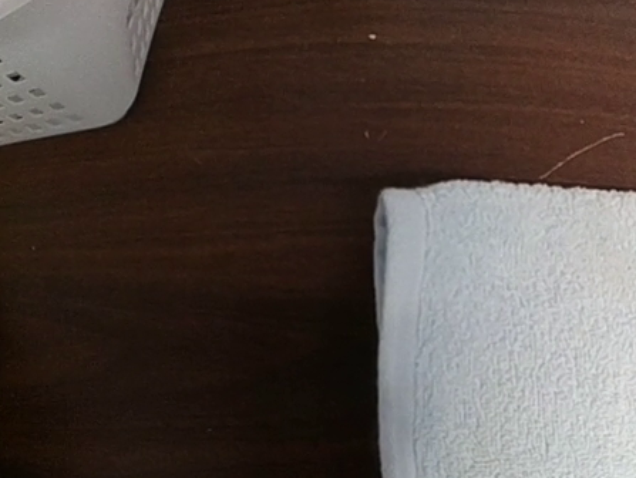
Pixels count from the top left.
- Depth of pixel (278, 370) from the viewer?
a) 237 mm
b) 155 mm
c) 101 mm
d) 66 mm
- b
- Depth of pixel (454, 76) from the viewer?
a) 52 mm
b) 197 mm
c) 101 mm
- b
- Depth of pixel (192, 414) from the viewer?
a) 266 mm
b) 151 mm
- b
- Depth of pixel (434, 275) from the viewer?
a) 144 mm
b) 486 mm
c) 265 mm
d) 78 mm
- a
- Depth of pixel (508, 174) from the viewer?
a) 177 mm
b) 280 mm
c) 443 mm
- a
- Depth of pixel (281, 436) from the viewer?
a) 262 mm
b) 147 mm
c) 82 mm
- b
